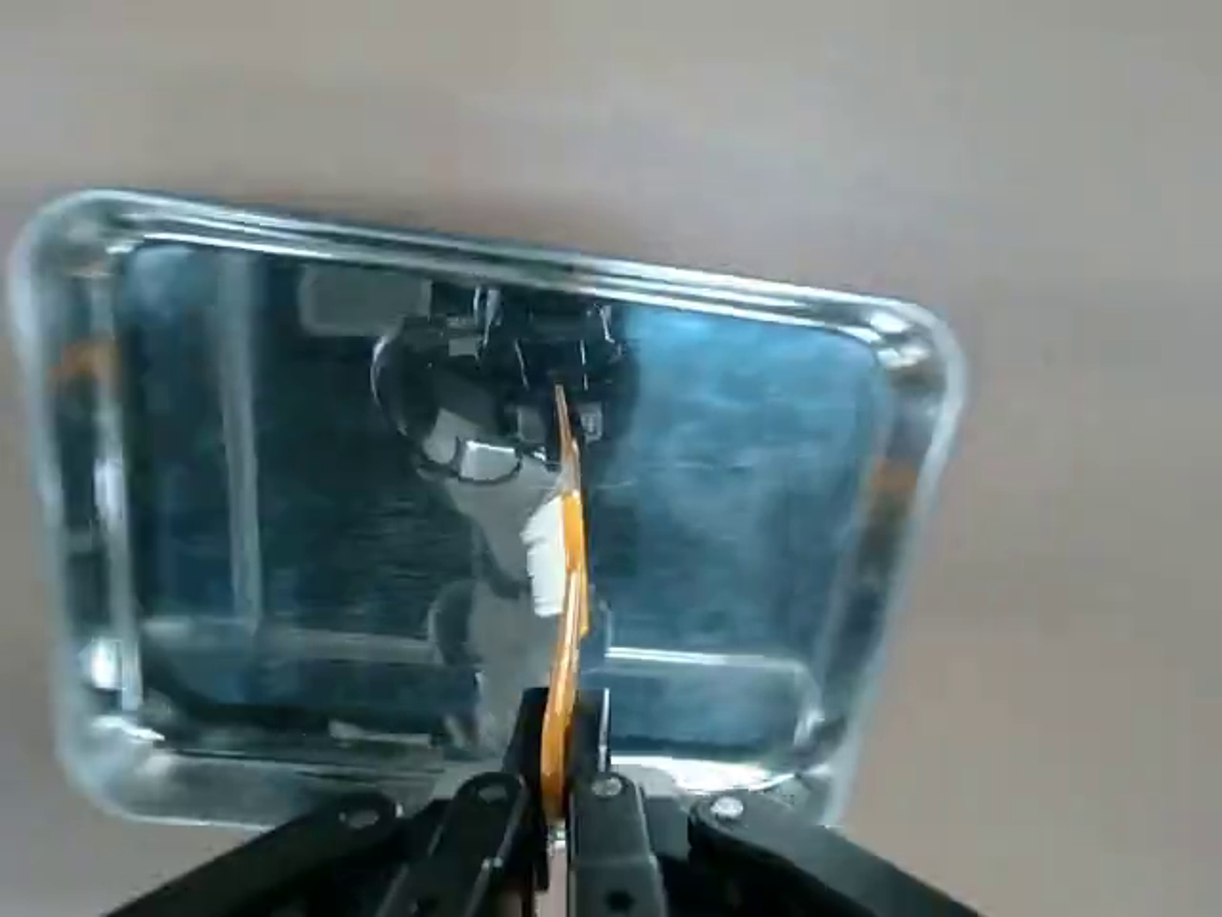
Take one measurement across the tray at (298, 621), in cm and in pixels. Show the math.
Real size ≈ 27.7 cm
Opposite edges: (38, 491), (889, 606)
Size in pixels = √((889 - 38)² + (606 - 491)²) = 859 px
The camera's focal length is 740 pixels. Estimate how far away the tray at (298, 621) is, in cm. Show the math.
Depth = focal length × real size / size in pixels = 740 × 27.7 / 859 = 23.9 cm
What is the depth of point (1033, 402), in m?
0.249
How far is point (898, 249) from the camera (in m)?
0.231
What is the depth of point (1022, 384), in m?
0.247
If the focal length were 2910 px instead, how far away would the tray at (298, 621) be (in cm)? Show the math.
Depth = focal length × real size / size in pixels = 2910 × 27.7 / 859 = 93.8 cm
